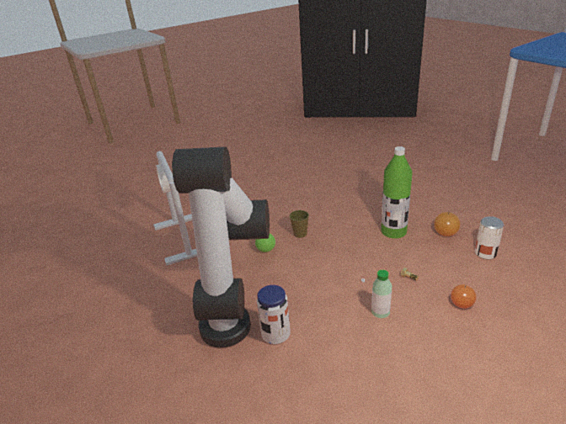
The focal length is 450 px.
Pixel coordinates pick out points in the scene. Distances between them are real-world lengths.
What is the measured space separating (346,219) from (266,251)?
1.109ft

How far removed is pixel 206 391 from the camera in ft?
3.506

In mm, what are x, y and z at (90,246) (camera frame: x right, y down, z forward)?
(-676, 123, 1605)

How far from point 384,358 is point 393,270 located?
0.339 meters

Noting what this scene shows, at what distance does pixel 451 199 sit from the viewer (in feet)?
5.539

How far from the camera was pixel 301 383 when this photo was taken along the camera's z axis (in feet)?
3.499

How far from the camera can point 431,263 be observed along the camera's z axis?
4.560 ft

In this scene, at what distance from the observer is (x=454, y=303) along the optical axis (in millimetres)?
1217

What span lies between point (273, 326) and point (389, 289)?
316 mm

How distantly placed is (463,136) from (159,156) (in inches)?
56.77

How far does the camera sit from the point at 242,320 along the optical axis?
3.944ft

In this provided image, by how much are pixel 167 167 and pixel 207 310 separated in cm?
51.7

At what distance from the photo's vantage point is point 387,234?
151.7 centimetres

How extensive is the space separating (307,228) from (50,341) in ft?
2.728

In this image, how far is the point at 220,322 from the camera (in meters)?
1.161

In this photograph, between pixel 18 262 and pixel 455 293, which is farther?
pixel 18 262

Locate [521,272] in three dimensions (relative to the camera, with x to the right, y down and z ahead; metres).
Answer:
(0.710, 0.182, 1.324)

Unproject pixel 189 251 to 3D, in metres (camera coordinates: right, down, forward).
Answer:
(-0.308, 0.129, 1.493)

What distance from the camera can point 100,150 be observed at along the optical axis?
232.1 centimetres
